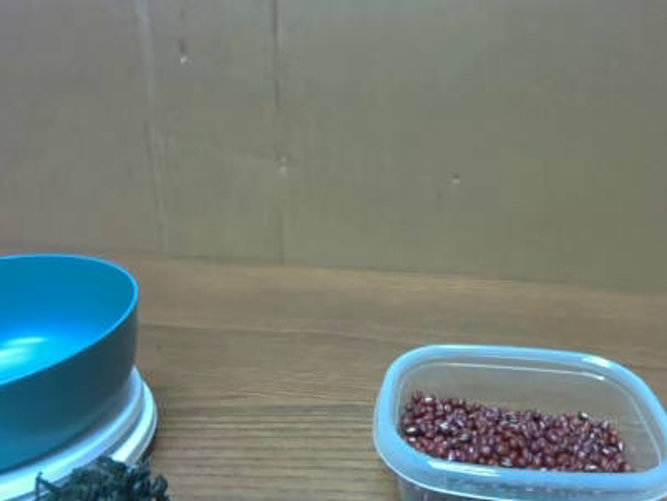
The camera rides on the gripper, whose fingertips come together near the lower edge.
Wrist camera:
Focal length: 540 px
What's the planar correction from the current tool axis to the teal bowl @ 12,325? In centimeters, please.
Left by 27.7 centimeters, down by 9.9 centimeters.
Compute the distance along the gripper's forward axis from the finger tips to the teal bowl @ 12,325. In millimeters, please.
250 millimeters.
